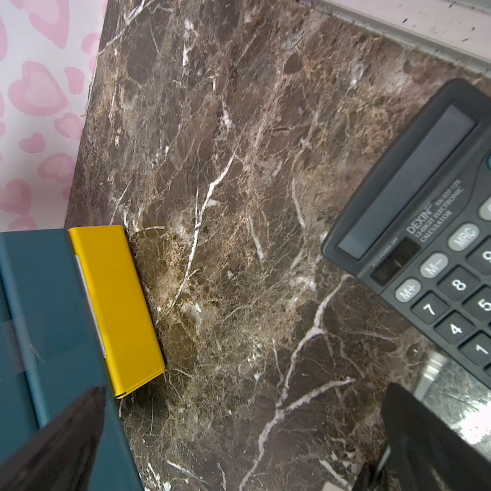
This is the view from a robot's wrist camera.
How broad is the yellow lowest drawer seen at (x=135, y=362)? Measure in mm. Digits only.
64
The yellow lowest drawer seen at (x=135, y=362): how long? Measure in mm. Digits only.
201
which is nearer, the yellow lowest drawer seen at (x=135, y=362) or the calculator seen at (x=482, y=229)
calculator
